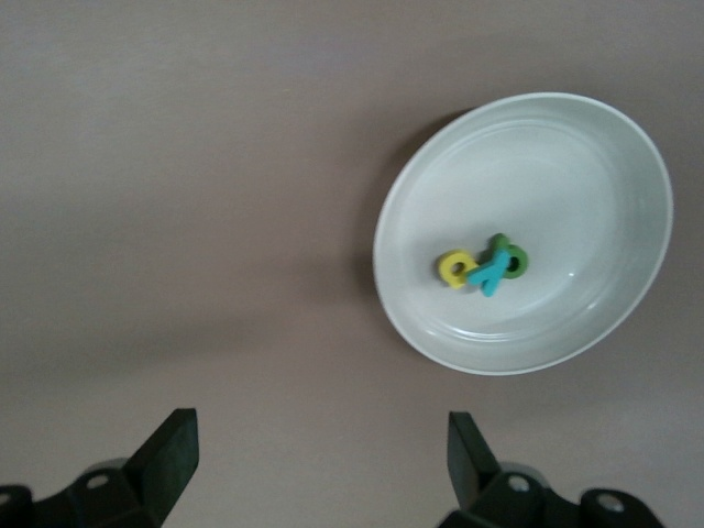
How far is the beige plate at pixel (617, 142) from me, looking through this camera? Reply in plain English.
Looks like 26.5cm.
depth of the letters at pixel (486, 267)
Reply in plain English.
29.1cm.
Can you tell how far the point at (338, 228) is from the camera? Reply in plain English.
Depth: 29.5cm.
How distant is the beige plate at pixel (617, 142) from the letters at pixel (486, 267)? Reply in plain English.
Roughly 11.2cm.
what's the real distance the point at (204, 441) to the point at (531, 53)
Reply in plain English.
Estimated: 38.3cm.
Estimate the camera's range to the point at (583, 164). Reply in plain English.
Roughly 28.1cm from the viewpoint.
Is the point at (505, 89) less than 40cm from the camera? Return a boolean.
true
